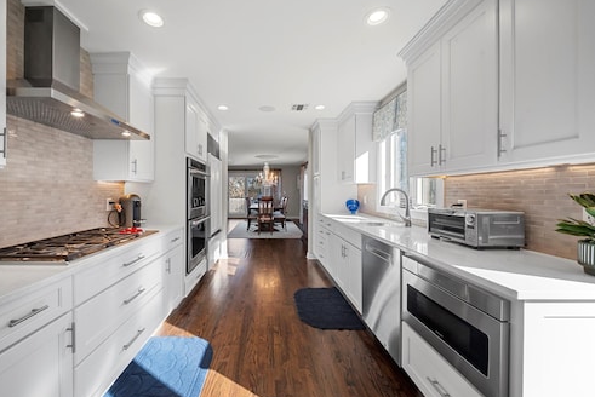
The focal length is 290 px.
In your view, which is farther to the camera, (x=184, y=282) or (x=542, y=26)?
(x=184, y=282)

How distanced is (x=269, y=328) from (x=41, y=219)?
1977 millimetres

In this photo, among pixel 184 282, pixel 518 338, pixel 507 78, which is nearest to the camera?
pixel 518 338

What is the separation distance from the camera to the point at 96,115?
5.57 ft

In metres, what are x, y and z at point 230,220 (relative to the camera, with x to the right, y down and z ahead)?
(-2.76, 0.88, 11.40)

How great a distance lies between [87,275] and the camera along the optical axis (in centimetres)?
143

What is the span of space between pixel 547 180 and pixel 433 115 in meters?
0.76

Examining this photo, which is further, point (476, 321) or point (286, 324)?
point (286, 324)

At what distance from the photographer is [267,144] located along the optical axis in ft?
24.6

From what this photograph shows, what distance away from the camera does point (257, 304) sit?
10.4 ft

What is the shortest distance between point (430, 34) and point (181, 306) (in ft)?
10.7

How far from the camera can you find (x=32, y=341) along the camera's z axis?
3.51ft

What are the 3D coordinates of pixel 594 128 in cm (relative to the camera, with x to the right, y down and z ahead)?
(106, -26, 118)

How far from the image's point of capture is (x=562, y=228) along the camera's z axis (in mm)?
1357

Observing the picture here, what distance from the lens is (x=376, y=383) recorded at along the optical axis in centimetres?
199

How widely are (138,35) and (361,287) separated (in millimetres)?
2821

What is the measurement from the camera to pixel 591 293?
1.15 metres

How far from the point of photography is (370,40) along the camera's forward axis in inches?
93.0

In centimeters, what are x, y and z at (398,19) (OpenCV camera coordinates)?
(68, -126, 209)

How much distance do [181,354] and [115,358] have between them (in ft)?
1.64

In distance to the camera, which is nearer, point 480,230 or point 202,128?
point 480,230

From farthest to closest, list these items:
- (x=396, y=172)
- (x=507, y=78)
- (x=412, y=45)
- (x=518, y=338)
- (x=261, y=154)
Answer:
(x=261, y=154)
(x=396, y=172)
(x=412, y=45)
(x=507, y=78)
(x=518, y=338)

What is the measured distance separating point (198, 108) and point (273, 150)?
5025 mm
